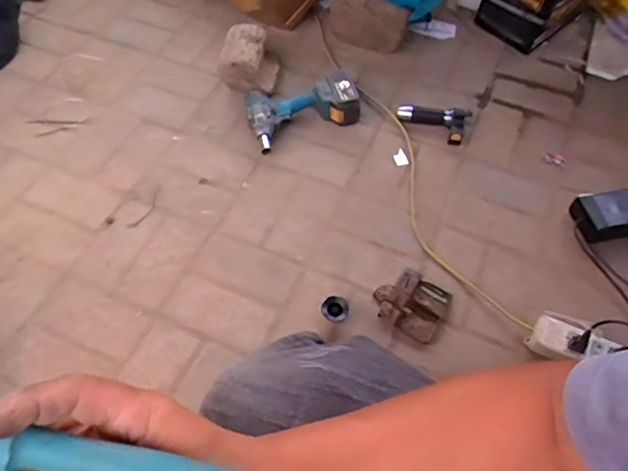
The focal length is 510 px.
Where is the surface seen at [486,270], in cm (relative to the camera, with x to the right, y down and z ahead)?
(32.3, 6.6, 96.0)

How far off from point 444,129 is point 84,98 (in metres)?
0.792

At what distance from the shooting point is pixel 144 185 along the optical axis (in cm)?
103.1

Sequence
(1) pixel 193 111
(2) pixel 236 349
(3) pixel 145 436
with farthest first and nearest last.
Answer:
(1) pixel 193 111, (2) pixel 236 349, (3) pixel 145 436

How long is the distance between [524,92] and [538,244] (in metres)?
0.405

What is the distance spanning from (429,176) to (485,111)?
0.758ft

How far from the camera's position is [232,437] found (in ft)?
0.932

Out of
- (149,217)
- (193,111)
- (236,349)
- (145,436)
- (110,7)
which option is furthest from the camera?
(110,7)

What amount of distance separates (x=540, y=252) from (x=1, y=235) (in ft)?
3.322

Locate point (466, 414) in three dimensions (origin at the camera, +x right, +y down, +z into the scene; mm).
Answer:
(98, 115, 329)

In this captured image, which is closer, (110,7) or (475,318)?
(475,318)

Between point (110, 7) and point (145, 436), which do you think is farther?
point (110, 7)

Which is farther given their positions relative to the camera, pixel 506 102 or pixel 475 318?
pixel 506 102

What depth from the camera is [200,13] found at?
1.322 metres

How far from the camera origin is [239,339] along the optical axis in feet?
2.831

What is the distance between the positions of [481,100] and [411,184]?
28.1 centimetres

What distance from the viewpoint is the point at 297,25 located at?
1222 mm

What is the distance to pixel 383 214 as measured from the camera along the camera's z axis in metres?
1.006

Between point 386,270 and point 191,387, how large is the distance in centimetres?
39.6

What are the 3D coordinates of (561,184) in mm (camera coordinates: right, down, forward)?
(521, -107, 1077)

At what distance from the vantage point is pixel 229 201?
1022mm

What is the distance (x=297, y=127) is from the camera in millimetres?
1087

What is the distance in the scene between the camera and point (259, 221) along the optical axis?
100.3 cm
